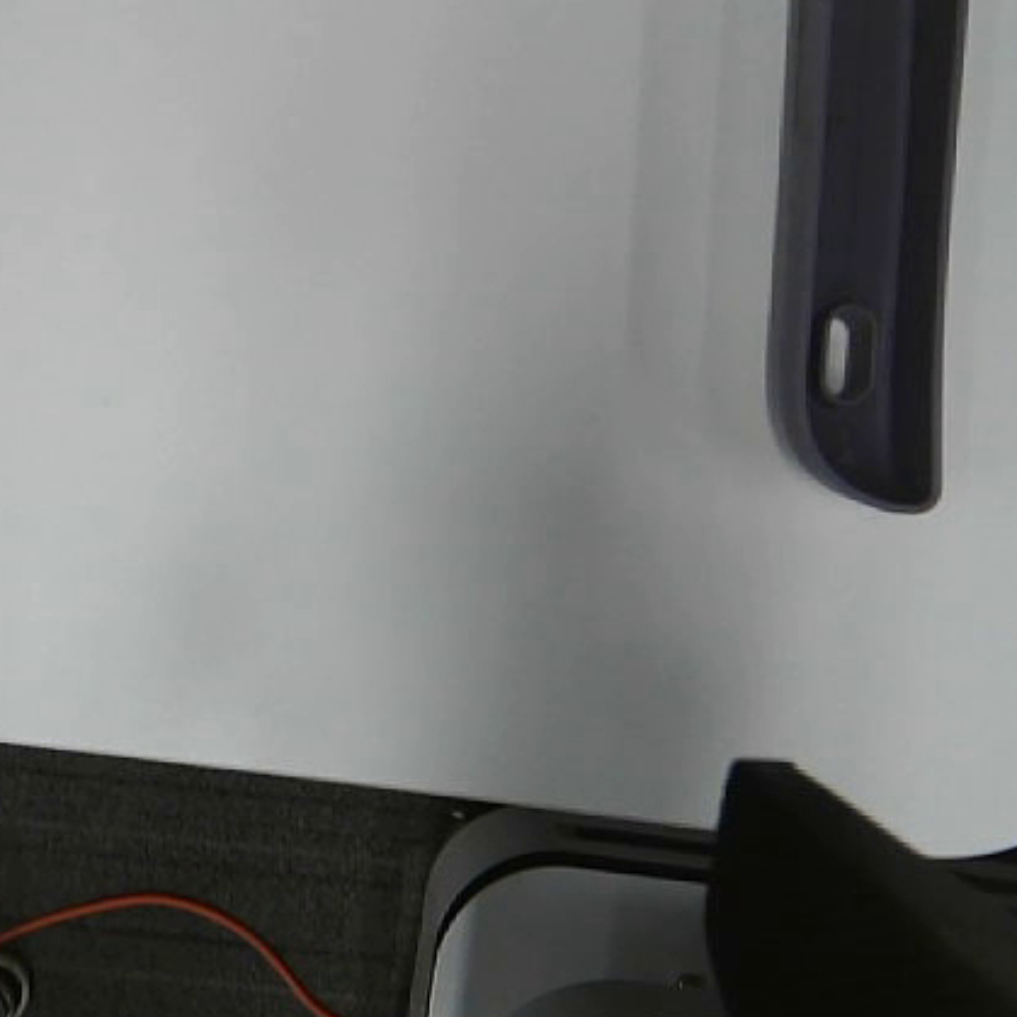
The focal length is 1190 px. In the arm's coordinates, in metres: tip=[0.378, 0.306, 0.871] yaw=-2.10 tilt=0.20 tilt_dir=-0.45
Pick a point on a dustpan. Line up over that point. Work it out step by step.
Dustpan: pixel (862, 243)
Going straight down, the gripper lands at: (346, 547)
Gap right in the picture ≈ 0.111 m
Gap up in the picture ≈ 0.072 m
Picture right, in the arm's axes = (cos(yaw), sin(yaw)) = (cos(-2.10), sin(-2.10)) = (-0.505, -0.863)
Picture up, in the arm's axes = (-sin(yaw), cos(yaw)) = (0.863, -0.505)
Move = gap right · picture right + gap up · picture up = 0.111 · (-0.505, -0.863) + 0.072 · (0.863, -0.505) = (0.006, -0.132) m
Goal = tip + move = (0.378, 0.306) + (0.006, -0.132) = (0.384, 0.174) m
Distance to move = √(0.006² + (-0.132)²) = 0.132 m
Lined up to begin with (within 0.02 m)? 0.132 ≥ 0.02, so no
